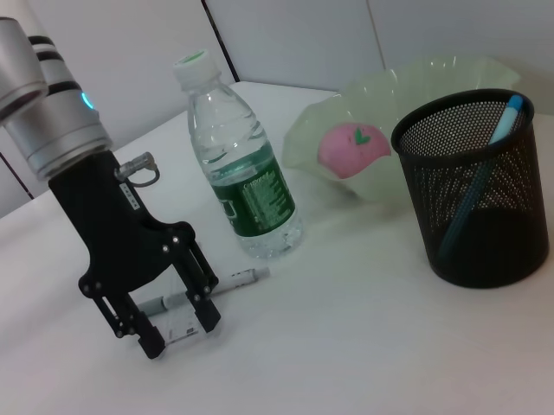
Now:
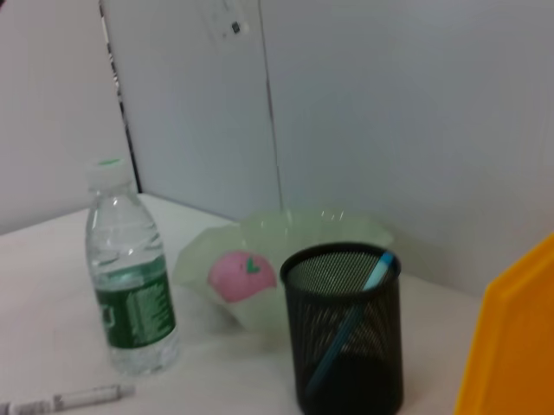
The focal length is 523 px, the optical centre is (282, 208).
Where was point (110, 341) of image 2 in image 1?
[236, 231]
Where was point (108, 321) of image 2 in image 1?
[230, 213]
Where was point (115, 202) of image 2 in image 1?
[210, 98]
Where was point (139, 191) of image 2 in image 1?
[236, 80]
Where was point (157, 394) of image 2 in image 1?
[290, 274]
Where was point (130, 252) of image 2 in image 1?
[235, 145]
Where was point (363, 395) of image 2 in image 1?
[503, 252]
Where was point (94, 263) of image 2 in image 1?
[205, 161]
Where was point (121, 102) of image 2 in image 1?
out of view
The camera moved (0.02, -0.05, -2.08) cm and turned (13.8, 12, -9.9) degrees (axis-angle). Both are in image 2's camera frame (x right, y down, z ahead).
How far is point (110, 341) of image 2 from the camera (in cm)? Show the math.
In image 1: (236, 231)
Lens distortion: small
With the camera's turn undone = (236, 231) rotated by (-13.8, -12, 9.9) degrees = (102, 346)
Shift in x = 102 - 110 = -8 px, too small to triangulate
Depth by eye ≈ 43.5 cm
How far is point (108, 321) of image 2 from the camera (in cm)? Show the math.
In image 1: (230, 213)
Lens distortion: small
With the camera's turn undone = (230, 213) rotated by (-13.8, -12, 9.9) degrees = (100, 325)
Shift in x = 100 - 108 = -8 px, too small to triangulate
Depth by eye ≈ 42.6 cm
